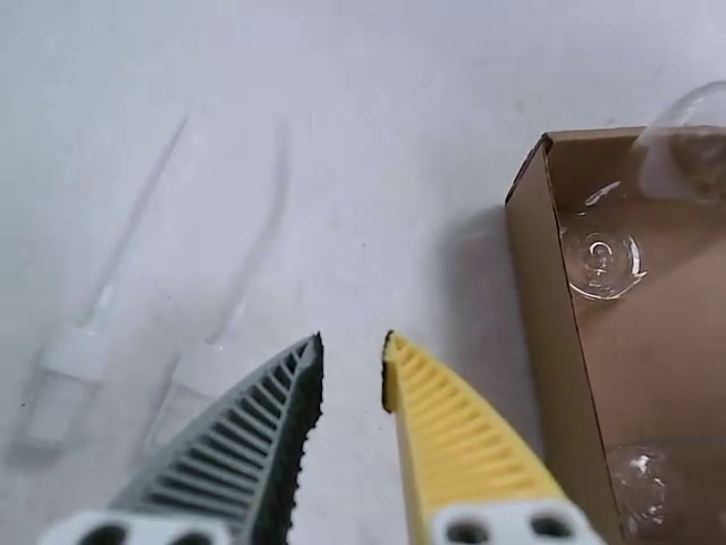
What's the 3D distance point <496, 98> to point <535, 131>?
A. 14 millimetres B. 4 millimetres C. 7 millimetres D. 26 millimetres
D.

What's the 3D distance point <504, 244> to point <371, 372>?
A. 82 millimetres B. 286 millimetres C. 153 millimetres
A.

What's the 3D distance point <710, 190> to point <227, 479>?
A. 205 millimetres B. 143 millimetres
B.

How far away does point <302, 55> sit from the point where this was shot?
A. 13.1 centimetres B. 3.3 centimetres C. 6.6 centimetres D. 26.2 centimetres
D.

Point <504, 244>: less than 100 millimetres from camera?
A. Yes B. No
B.

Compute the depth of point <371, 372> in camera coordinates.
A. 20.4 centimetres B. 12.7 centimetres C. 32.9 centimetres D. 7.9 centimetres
A.

